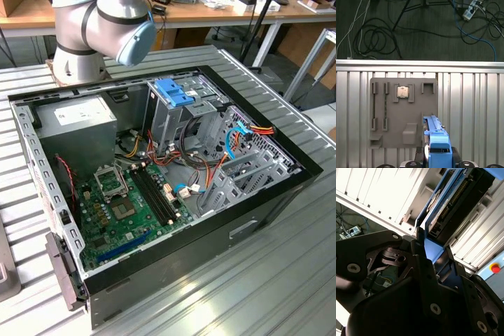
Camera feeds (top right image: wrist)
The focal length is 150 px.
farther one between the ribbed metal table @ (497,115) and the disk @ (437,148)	the ribbed metal table
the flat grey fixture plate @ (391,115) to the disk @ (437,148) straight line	35.8 centimeters
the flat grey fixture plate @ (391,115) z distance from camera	47.6 centimeters
